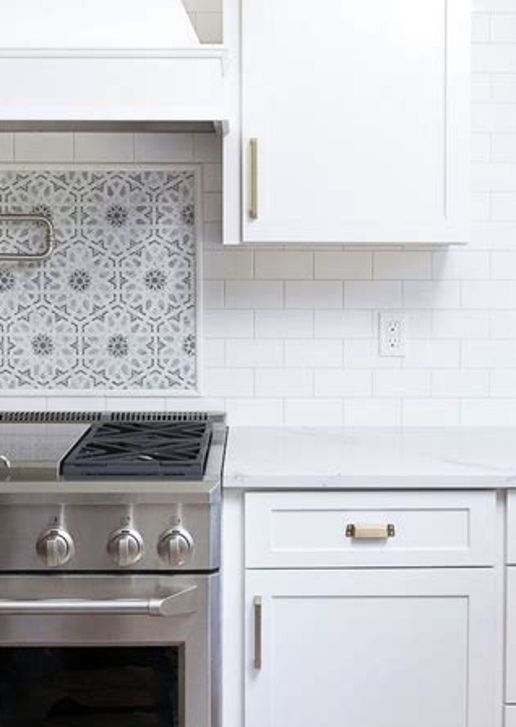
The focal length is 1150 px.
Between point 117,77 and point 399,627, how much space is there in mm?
1284

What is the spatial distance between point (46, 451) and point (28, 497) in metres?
0.22

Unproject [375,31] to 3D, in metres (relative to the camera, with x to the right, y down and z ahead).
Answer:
(0.27, -0.75, 2.63)

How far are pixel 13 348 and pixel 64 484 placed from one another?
2.74ft

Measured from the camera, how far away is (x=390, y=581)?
2.35 metres

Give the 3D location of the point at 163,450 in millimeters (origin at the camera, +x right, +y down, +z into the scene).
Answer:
(-205, 187, 2467)

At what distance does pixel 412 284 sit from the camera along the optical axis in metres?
2.99

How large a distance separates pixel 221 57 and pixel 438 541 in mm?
1104

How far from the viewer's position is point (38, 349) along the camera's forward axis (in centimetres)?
296

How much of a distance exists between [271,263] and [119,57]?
0.75 meters

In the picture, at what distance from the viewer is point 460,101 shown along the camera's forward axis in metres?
2.64

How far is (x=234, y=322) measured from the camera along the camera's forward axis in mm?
2980

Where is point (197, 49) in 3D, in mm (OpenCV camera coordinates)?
(-127, -653, 2416)

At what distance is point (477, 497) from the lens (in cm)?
235

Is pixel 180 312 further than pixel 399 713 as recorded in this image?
Yes

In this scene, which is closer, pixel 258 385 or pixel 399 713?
pixel 399 713

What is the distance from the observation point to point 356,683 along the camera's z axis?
235 centimetres

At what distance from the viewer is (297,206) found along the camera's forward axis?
2.64 meters

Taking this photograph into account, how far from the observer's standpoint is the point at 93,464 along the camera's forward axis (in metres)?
2.28

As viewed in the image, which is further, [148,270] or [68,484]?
[148,270]

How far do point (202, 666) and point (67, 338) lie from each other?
104 centimetres
